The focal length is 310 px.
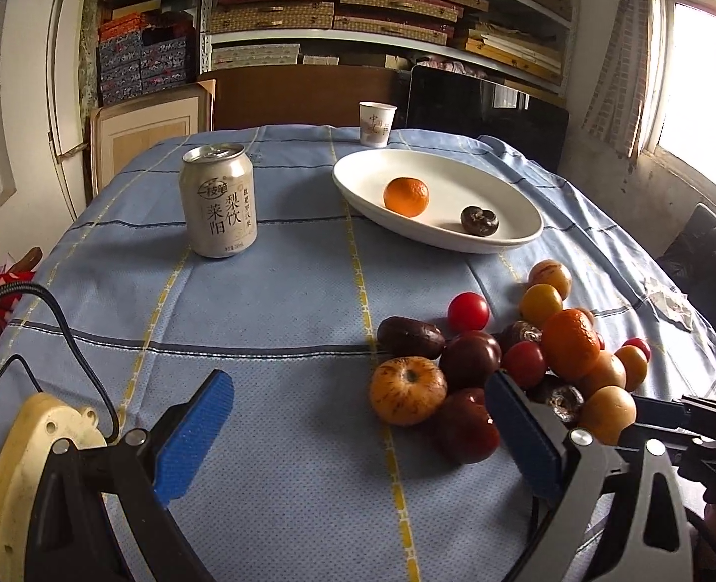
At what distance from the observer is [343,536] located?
0.349 ft

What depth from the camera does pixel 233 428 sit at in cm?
14.5

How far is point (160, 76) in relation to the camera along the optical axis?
0.951 m

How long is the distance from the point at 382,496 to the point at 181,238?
0.282 metres

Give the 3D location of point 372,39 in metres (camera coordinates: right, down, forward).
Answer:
(0.065, -1.102, 1.022)

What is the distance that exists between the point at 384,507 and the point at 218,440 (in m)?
0.092

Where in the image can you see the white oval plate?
(513, 238)

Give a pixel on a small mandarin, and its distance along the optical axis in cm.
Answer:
(405, 197), 28.8 cm

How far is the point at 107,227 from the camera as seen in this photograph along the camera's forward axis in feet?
0.872

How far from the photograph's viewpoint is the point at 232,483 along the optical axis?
122 mm

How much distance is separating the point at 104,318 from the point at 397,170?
0.401 metres

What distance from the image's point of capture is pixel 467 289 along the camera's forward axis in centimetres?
25.3

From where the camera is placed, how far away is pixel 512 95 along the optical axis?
1142 millimetres

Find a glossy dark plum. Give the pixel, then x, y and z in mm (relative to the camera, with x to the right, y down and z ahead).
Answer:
[465, 432], at (51, 67, 128)

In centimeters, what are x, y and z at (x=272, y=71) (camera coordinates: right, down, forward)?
(-36.9, -94.1, 104.0)

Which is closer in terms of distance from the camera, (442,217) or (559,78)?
(442,217)

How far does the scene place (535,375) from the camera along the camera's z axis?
0.155m

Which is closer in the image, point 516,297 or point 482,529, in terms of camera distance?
point 482,529

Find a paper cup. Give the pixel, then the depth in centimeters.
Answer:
(376,124), 51.8 centimeters

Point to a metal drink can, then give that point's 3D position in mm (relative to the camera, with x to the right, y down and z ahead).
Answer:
(219, 200), at (-107, -70, 213)

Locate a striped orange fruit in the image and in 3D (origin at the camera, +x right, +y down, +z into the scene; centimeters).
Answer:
(408, 389), at (2.5, 4.9, 14.6)

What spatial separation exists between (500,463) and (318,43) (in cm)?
156.0

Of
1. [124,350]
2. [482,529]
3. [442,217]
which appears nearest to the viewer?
[482,529]
